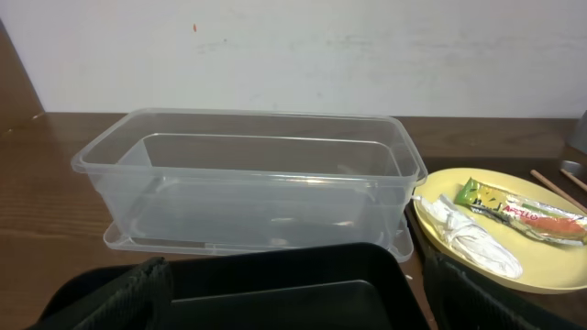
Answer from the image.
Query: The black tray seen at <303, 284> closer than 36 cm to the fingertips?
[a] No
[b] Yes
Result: b
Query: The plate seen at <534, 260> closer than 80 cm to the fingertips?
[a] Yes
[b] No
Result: a
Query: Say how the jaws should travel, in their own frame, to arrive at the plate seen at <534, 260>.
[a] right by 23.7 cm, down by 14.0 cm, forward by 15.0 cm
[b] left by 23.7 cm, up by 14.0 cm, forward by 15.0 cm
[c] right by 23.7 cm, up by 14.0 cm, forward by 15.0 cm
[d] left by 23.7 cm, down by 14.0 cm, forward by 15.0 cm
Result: a
